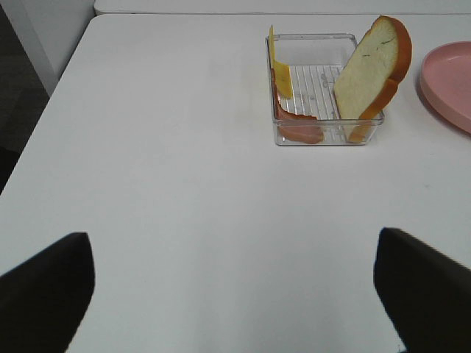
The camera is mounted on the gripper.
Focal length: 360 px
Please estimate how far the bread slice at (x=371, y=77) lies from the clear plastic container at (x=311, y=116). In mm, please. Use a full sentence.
The vector from the bread slice at (x=371, y=77) to the clear plastic container at (x=311, y=116) has a length of 98mm.
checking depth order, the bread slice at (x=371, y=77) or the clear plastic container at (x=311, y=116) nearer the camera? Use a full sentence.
Of the two, the bread slice at (x=371, y=77) and the clear plastic container at (x=311, y=116), the one nearest the camera is the bread slice.
